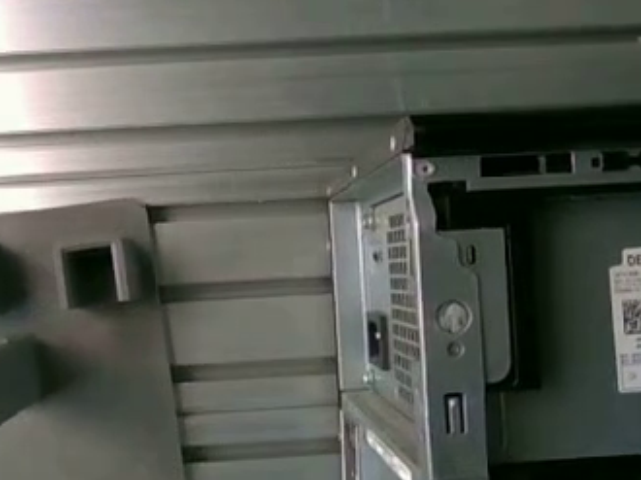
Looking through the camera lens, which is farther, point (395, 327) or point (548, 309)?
point (395, 327)

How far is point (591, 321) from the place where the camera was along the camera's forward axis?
236mm

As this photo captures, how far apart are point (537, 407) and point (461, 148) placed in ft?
0.260

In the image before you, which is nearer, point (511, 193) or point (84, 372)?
point (511, 193)

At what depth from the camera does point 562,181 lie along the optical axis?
0.226 metres

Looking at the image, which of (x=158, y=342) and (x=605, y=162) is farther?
(x=158, y=342)

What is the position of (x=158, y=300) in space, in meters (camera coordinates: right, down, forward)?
(-0.079, 0.029, 0.368)

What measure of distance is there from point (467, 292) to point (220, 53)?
0.709 ft

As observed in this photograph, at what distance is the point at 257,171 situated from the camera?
382 millimetres

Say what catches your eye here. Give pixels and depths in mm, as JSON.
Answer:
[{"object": "tray", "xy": [67, 412], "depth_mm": 359}]

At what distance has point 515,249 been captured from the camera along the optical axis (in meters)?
0.224

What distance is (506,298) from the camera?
22.1 centimetres

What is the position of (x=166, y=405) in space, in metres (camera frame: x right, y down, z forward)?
(-0.075, 0.080, 0.366)

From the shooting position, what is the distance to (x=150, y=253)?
36.9cm

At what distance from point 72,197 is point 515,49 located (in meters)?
0.234

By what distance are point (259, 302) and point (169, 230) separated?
57 millimetres

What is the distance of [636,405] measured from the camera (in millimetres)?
237

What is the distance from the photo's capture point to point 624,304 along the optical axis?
23.8cm
